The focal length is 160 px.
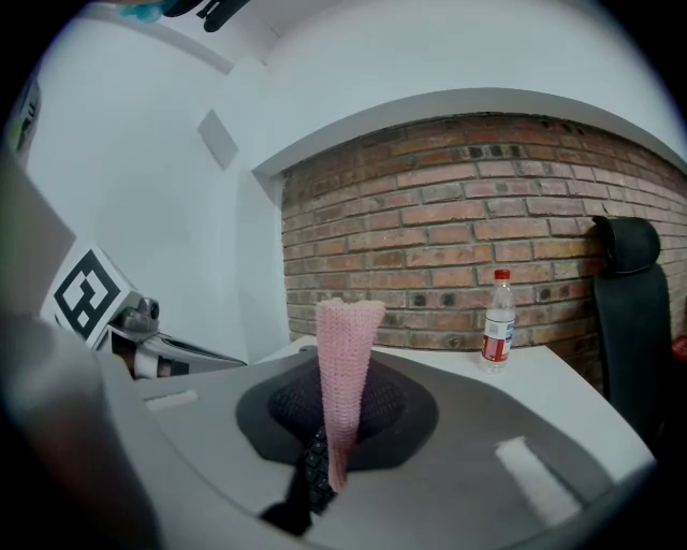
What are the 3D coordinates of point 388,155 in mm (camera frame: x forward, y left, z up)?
(449, -142, 366)

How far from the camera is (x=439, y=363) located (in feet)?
1.103

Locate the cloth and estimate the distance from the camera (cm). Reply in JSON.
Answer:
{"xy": [347, 376], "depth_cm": 7.0}

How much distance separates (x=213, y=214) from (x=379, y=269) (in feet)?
2.114

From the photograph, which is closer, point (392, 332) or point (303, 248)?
point (392, 332)

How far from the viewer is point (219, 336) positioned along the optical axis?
45.0 cm

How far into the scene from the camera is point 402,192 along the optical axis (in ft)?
1.437

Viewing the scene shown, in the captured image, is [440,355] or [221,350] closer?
[440,355]

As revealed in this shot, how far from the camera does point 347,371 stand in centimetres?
7.0

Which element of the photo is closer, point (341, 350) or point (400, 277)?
point (341, 350)

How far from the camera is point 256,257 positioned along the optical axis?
563mm

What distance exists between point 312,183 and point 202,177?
0.448 metres

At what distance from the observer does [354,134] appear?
43.1 centimetres

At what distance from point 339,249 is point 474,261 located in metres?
0.398

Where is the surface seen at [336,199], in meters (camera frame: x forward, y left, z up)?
(0.537, 0.025, 0.243)

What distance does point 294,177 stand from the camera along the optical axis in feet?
2.057

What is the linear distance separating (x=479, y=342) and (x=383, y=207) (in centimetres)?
47.0

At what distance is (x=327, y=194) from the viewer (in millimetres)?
552
